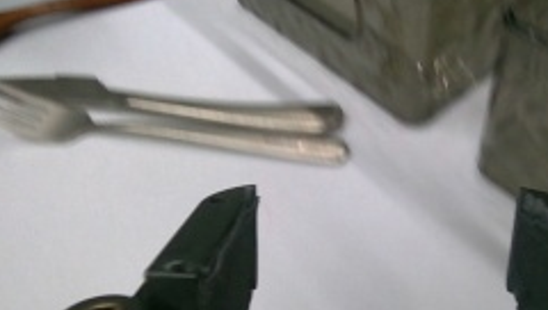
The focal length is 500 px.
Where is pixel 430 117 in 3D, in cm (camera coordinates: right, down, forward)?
(7.1, -1.7, 22.1)

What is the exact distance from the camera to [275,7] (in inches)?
10.46

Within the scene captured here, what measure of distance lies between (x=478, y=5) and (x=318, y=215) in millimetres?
105

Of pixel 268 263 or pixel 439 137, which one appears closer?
pixel 268 263

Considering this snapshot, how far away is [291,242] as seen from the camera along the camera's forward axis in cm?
19.7

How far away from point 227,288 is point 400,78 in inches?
5.96

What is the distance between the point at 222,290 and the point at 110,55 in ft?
0.813

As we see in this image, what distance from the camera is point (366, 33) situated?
0.205 metres

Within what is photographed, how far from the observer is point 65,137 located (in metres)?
0.259

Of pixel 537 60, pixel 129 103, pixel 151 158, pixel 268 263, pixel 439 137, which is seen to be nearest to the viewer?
pixel 537 60

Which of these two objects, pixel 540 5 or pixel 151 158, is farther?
pixel 151 158

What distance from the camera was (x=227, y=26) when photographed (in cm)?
29.5

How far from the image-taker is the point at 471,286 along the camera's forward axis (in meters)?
0.169

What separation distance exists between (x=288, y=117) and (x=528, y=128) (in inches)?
4.26

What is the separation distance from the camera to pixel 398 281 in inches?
6.95

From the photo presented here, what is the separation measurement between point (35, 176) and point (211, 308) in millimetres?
205

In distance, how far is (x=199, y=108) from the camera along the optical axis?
0.249 m

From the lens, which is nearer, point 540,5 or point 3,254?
point 540,5

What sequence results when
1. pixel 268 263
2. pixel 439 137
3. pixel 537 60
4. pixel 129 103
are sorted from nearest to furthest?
1. pixel 537 60
2. pixel 268 263
3. pixel 439 137
4. pixel 129 103

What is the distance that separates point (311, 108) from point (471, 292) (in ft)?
0.363

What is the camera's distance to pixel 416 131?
0.717ft

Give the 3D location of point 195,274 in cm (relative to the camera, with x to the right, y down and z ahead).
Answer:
(-1.1, 1.7, 6.9)

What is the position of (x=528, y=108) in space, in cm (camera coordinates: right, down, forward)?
(8.5, -1.6, 15.7)
